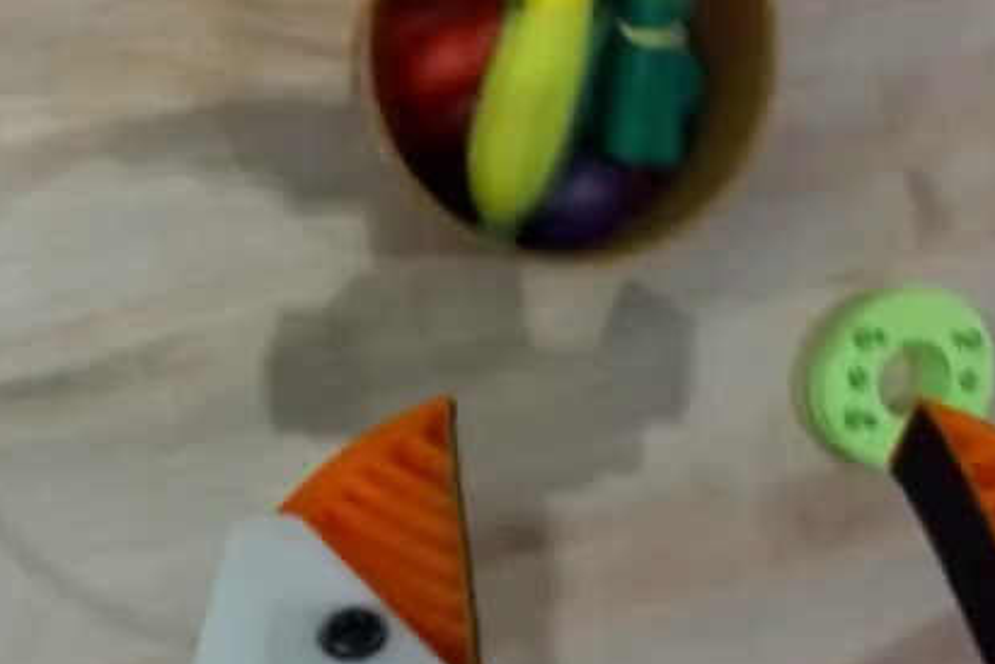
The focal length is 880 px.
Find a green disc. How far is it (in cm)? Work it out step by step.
Pixel: (909, 328)
Edges: (811, 414), (980, 325)
Size in pixels = sqrt((980 - 811)**2 + (414 - 325)**2) = 191 px
Physical size ~ 9.2 cm
Distance = focal length * physical size / size in pixels = 880 * 9.2 / 191 = 42.4 cm
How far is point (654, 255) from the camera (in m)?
0.409
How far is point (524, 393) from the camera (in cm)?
40.4
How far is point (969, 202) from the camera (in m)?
0.432
